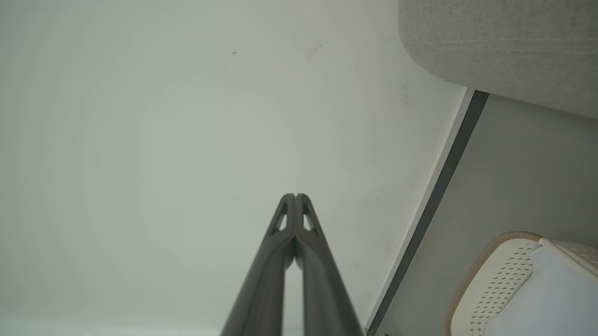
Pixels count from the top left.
the seat @ (x=495, y=42) range from camera	19 cm
the basket @ (x=490, y=261) range from camera	37 cm
the spot at (x=509, y=228) range from camera	47 cm
the spot at (x=532, y=202) range from camera	43 cm
the spot at (x=238, y=267) range from camera	76 cm
the spot at (x=285, y=61) range from camera	48 cm
measured depth of the spot at (x=386, y=266)	81 cm
closer one (the spot at (x=131, y=283), the spot at (x=498, y=208))	the spot at (x=498, y=208)
